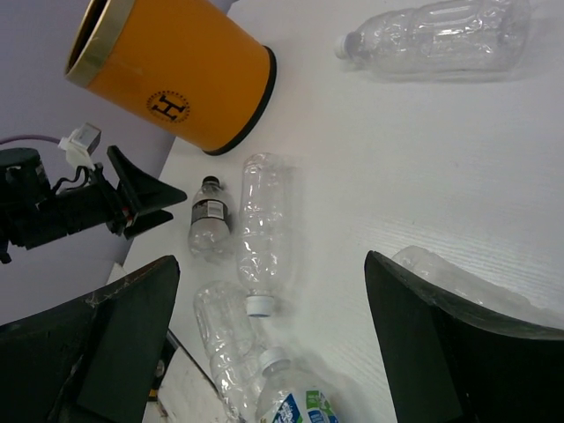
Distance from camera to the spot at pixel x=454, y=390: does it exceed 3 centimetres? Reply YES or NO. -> YES.
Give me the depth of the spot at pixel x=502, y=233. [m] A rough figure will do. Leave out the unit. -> 0.28
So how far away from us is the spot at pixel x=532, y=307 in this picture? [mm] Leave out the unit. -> 253
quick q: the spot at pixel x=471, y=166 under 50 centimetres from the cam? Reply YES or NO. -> YES.
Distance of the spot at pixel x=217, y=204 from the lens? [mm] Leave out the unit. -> 537
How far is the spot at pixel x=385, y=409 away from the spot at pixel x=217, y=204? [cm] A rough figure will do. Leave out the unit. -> 35
